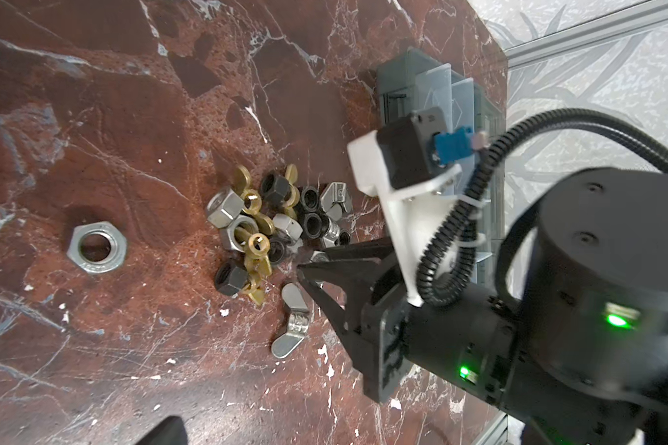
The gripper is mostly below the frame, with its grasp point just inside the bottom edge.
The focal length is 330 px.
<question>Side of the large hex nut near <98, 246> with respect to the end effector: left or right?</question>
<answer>Should be left.</answer>
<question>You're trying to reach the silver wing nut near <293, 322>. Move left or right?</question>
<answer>Pretty sure it's left.</answer>
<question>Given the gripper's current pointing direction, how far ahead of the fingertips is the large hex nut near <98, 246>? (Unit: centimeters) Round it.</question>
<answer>Around 10 cm forward.</answer>
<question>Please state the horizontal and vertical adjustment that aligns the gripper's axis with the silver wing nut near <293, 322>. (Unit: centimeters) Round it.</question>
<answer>The gripper should go 5 cm left and 8 cm down.</answer>
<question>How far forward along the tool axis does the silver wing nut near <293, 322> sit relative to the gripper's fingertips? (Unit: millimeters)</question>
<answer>The silver wing nut near <293, 322>: 148 mm.</answer>
